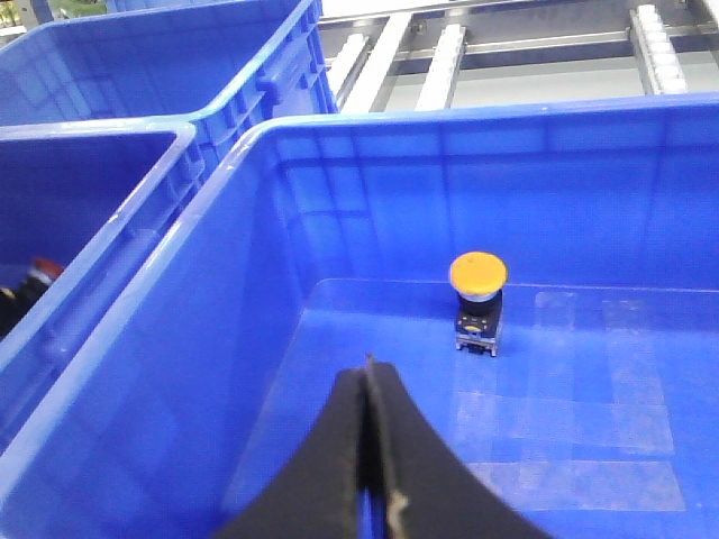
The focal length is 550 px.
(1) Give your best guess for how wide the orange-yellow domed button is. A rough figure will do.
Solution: about 37 mm
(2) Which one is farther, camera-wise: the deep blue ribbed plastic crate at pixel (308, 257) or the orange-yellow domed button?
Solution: the deep blue ribbed plastic crate
